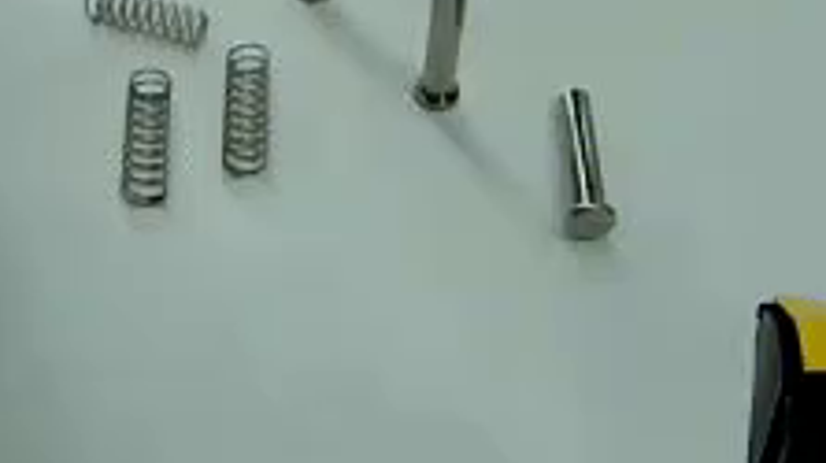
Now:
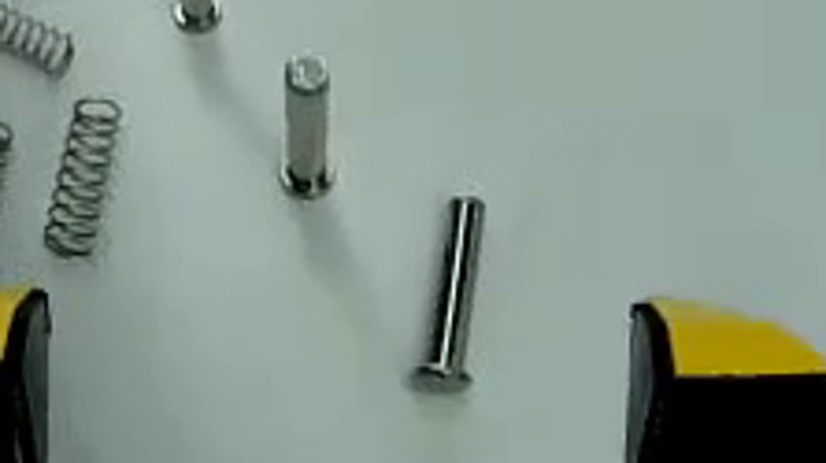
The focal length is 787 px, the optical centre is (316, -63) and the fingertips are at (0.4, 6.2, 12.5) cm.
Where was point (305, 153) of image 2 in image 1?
[439, 66]
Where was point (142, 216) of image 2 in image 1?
[297, 140]
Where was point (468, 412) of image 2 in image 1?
[615, 254]
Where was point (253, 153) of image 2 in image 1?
[385, 82]
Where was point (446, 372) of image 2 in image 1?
[594, 208]
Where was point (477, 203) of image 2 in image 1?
[585, 94]
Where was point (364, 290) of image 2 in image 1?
[501, 178]
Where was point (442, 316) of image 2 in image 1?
[577, 171]
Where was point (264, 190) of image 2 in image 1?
[400, 109]
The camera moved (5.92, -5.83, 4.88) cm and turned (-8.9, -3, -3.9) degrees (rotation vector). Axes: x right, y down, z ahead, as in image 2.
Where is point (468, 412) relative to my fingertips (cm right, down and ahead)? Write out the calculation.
In image 1: (615, 254)
Lens distortion: too large to triangulate
Depth ≈ 18.7 cm
Right of the camera ≈ 4.2 cm
Down from the camera ≈ 13.2 cm
Offset = (right, down, depth) - fingertips = (4.2, 13.2, 18.7) - (0.4, 6.2, 12.5) = (3.8, 7.0, 6.2) cm
Would the fingertips close on that exact spot? no
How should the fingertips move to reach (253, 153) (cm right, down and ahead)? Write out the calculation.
In image 1: (385, 82)
Lens distortion: small
With the camera's turn undone = (385, 82) rotated by (8.9, 3, 3.9) degrees = (419, -36)
Parallax in y = -36 - 153 = -189 px
Pixels from centre = -36 - (-63) = 27 px
Depth = (focal length × move down - pixels from centre × move ahead) / parallax = (787 × (-5.83) - 27 × 4.88) / (-189) = (-4588.21 - 131.76) / (-189) = -4719.97 / (-189) = 25.0 cm
Right of the camera ≈ -2.0 cm
Down from the camera ≈ 7.1 cm
Offset = (right, down, depth) - fingertips = (-2.0, 7.1, 25.0) - (0.4, 6.2, 12.5) = (-2.4, 0.9, 12.5) cm
Would the fingertips close on that exact spot? no
